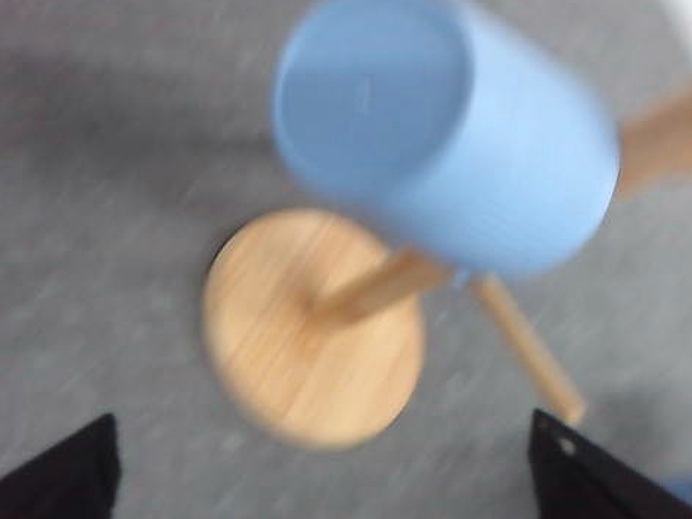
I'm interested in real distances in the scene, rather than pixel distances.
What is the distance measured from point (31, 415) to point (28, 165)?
13.5cm

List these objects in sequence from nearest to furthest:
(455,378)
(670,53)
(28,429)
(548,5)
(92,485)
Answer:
(92,485) < (28,429) < (455,378) < (548,5) < (670,53)

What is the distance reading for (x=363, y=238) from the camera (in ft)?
1.504

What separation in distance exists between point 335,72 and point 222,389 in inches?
9.11

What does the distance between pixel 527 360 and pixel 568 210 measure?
9.6 cm

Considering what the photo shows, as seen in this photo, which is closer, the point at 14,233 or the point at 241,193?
the point at 14,233

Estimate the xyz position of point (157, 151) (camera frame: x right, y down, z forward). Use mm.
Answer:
(-116, -67, 410)

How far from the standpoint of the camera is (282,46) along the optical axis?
496 mm

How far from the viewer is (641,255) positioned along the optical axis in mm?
651

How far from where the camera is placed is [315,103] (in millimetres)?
200

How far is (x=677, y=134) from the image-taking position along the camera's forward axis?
0.219 metres

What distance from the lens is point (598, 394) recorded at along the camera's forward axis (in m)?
0.544

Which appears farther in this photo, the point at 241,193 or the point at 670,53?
the point at 670,53

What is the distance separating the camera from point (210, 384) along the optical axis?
14.73 inches

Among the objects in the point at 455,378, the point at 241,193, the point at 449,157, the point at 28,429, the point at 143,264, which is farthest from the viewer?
the point at 455,378

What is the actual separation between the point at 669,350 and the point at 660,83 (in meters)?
0.349

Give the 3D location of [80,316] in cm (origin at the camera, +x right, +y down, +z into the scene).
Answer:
(-14.0, 3.0, 34.9)

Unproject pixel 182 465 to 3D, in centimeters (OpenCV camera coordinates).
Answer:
(-8.6, 10.9, 35.0)

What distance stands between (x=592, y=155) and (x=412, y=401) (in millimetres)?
270

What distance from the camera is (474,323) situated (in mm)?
503

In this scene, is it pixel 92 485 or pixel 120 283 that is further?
pixel 120 283

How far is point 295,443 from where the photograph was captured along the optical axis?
1.276ft

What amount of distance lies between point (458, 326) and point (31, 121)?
1.022ft
